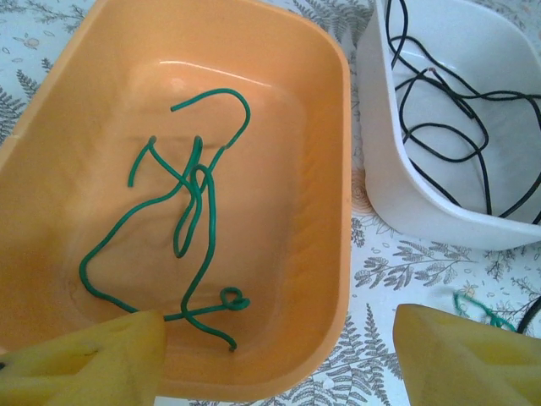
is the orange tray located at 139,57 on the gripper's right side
No
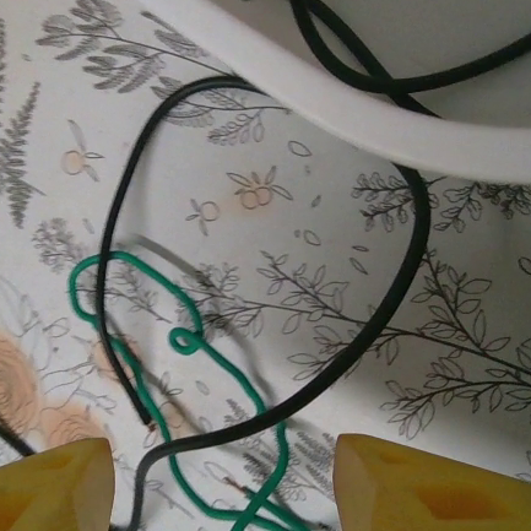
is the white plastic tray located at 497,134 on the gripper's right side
Yes
